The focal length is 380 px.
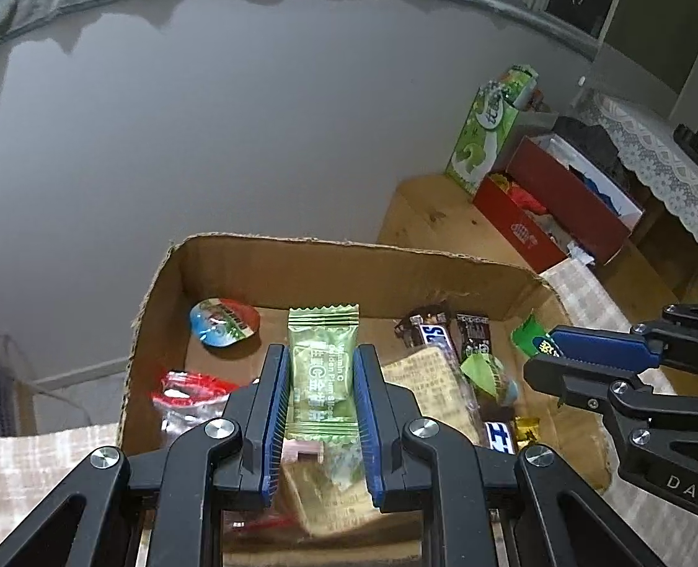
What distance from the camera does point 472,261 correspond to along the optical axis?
0.818 ft

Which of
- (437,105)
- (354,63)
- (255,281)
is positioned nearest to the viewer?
(255,281)

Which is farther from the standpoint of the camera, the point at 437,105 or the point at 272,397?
the point at 437,105

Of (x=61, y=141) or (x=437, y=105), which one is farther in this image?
(x=437, y=105)

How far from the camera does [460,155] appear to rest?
2.746 feet

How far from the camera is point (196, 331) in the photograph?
214 mm

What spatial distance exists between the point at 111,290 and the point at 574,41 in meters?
1.246

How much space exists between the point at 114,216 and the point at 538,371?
603mm

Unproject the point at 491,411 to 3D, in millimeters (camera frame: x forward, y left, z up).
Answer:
(225, -93, -83)

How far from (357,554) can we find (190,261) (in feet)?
0.607

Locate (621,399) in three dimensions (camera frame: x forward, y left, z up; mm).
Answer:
(109, -100, -44)

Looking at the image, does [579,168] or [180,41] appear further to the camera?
[579,168]

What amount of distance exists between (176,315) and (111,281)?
1.712 feet

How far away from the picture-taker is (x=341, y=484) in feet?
0.537

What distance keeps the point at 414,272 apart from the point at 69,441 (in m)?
0.250

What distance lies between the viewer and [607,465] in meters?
0.168

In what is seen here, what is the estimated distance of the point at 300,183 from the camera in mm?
682

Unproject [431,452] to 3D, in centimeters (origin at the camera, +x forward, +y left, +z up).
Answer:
(7.7, -1.9, -3.7)

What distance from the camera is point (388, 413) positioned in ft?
0.303

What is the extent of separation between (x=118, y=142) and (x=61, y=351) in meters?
0.532

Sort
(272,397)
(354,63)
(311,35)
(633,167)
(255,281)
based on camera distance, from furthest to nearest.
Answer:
1. (633,167)
2. (354,63)
3. (311,35)
4. (255,281)
5. (272,397)

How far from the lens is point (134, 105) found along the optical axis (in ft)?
1.338

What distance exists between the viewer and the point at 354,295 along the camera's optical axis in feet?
0.849
